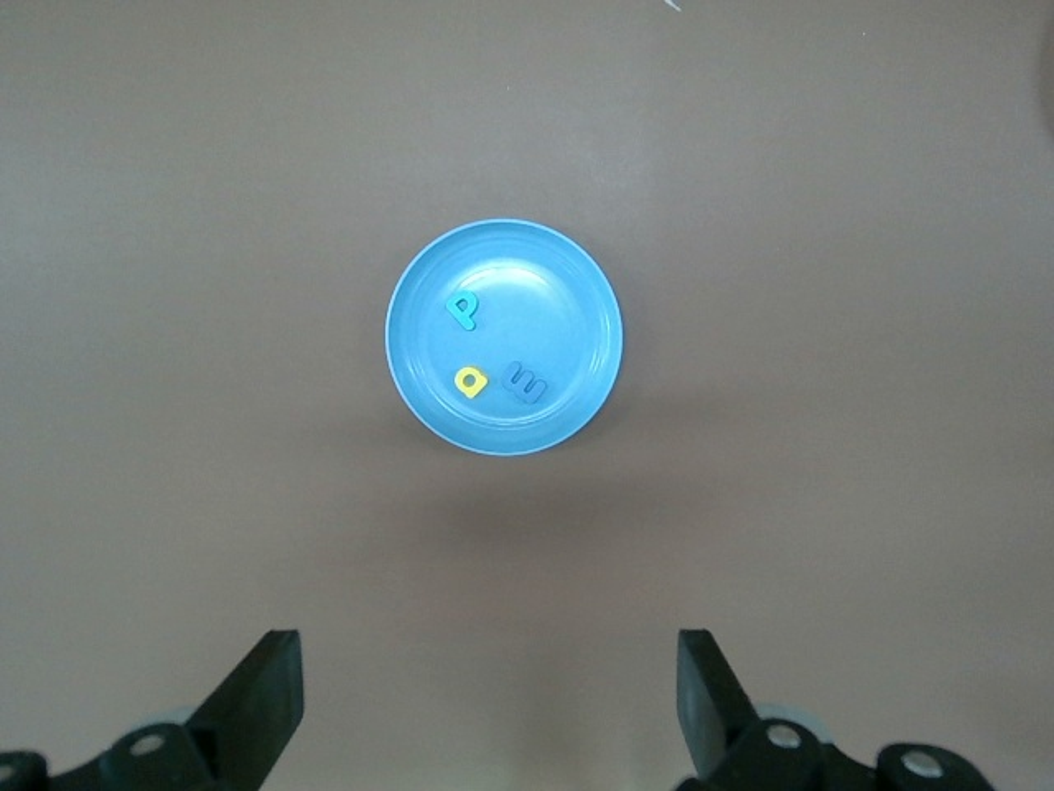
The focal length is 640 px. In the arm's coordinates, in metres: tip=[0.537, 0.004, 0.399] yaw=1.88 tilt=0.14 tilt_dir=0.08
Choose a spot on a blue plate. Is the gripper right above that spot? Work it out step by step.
Blue plate: at (503, 333)
Going straight down, the gripper lands at: (534, 370)
Gap right in the picture ≈ -0.027 m
Gap up in the picture ≈ 0.032 m
Picture right, in the arm's axes = (cos(yaw), sin(yaw)) = (cos(1.88), sin(1.88)) = (-0.304, 0.953)
Picture up, in the arm's axes = (-sin(yaw), cos(yaw)) = (-0.953, -0.304)
Move = gap right · picture right + gap up · picture up = -0.027 · (-0.304, 0.953) + 0.032 · (-0.953, -0.304) = (-0.022, -0.035) m
New position = tip + move = (0.537, 0.004) + (-0.022, -0.035) = (0.515, -0.031) m
Distance to move = √((-0.022)² + (-0.035)²) = 0.041 m
Lined up (within 0.02 m)? 0.041 ≥ 0.02, so no
